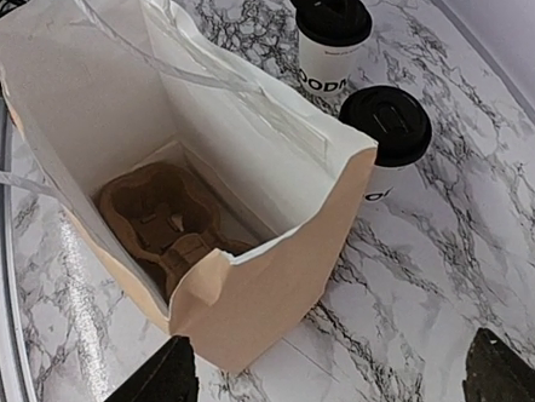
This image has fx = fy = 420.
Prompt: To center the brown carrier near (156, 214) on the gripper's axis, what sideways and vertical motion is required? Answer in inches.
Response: 7.0 inches left, then 6.0 inches down.

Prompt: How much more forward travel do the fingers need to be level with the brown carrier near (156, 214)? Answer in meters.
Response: ~0.276 meters.

